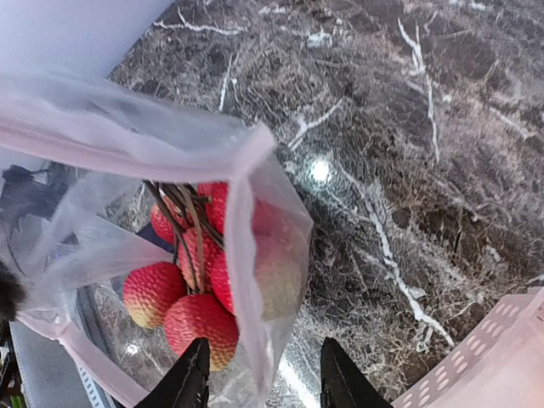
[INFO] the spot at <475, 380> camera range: 0.10 m
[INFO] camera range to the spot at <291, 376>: 0.22 m
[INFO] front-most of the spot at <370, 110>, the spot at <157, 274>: the spot at <157, 274>
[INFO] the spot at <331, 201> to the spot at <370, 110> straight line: 0.09 m
